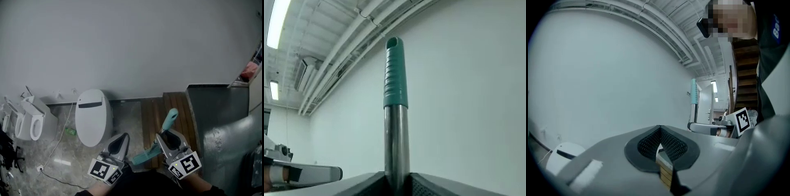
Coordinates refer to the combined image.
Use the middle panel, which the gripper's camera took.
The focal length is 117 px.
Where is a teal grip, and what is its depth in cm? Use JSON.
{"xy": [395, 77], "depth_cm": 10.8}
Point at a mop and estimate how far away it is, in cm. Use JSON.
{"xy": [397, 147], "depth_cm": 9.6}
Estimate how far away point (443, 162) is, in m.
0.76
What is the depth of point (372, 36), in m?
1.41
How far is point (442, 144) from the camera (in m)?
0.79
